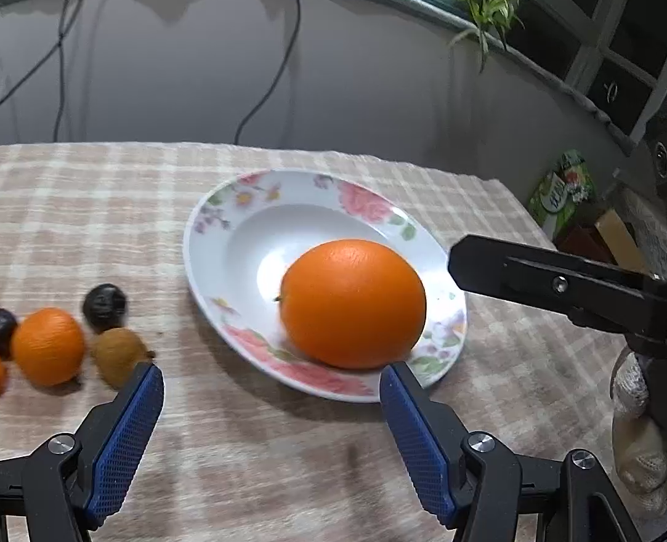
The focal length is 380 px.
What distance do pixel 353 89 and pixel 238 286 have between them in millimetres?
403

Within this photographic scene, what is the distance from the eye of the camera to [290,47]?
16.60 inches

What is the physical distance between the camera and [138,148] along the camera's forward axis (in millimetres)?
288

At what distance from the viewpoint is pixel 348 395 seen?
165 mm

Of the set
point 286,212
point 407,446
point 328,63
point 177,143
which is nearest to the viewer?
point 407,446

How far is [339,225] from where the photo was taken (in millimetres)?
278

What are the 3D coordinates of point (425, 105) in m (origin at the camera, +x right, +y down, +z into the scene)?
(0.155, -0.263, 0.558)

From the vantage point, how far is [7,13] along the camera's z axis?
231 mm

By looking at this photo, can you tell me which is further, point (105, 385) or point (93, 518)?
point (105, 385)

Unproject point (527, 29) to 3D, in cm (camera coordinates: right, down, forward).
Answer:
(90.9, -103.9, 126.9)

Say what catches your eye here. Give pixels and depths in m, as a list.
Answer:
- green carton (564, 186): 0.744 m
- checked cloth (34, 204): 0.203 m
- large orange (353, 303): 0.168 m
- flowered white plate (219, 210): 0.225 m

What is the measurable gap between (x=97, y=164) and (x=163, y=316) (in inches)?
6.36

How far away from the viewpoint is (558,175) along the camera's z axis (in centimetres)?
76.3

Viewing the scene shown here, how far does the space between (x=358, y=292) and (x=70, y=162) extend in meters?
0.254

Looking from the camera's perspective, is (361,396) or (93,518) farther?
(361,396)

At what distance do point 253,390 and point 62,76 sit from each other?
0.435 metres

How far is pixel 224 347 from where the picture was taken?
7.55 inches

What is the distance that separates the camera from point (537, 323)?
308 millimetres
